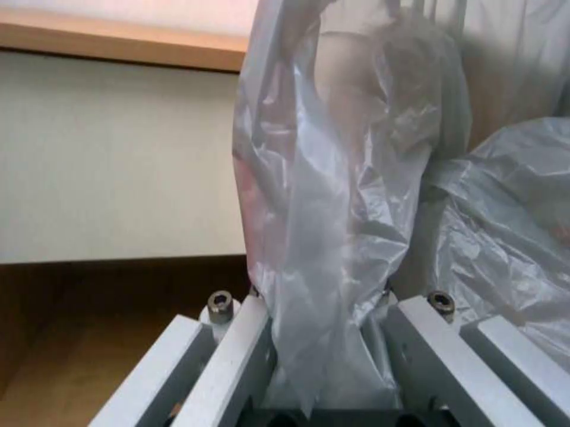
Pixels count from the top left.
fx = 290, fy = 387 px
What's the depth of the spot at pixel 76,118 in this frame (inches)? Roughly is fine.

Around 9 in.

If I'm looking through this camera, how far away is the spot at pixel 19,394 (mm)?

Around 420 mm.

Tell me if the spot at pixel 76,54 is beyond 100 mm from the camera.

Yes.

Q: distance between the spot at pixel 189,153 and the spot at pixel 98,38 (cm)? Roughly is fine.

Around 9 cm.

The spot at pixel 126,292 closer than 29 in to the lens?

Yes.

